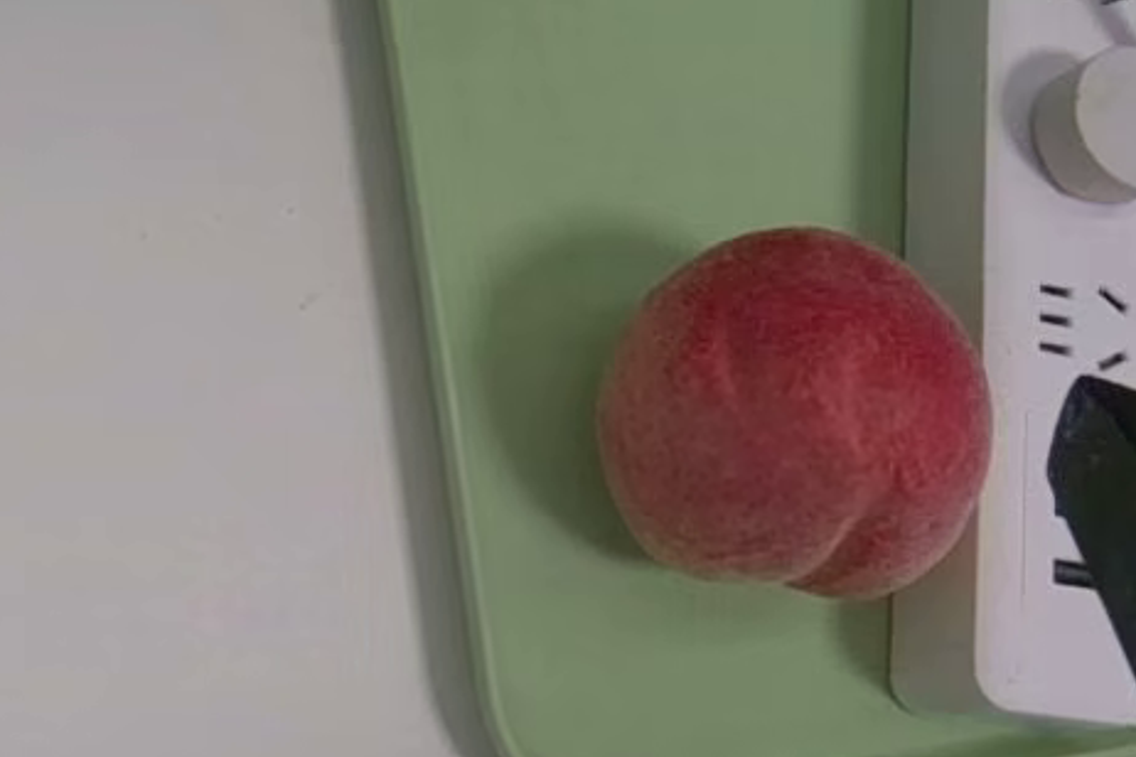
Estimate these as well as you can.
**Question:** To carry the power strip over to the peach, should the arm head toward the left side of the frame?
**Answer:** Yes.

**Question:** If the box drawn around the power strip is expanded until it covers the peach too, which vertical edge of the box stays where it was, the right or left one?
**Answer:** Right.

